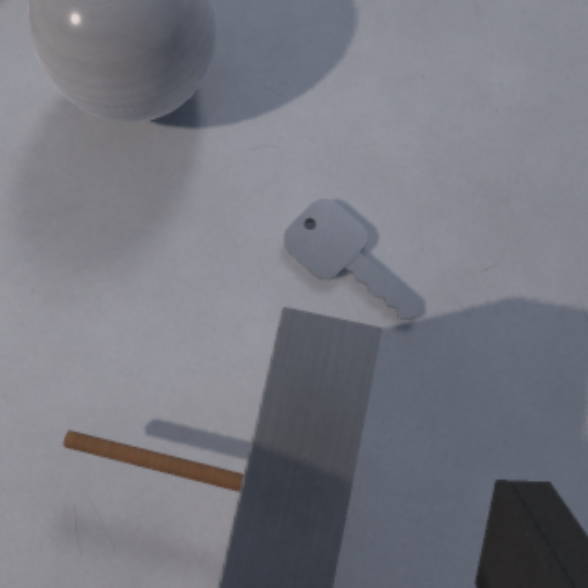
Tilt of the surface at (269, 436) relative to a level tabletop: 0°
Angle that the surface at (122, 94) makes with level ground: 78°
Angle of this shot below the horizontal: 76°
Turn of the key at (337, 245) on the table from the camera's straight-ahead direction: 43°
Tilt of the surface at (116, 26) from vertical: 53°
